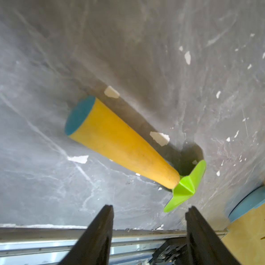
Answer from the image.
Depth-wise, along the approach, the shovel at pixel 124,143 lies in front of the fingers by 1.5 cm.
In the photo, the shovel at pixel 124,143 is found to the left of the gripper.
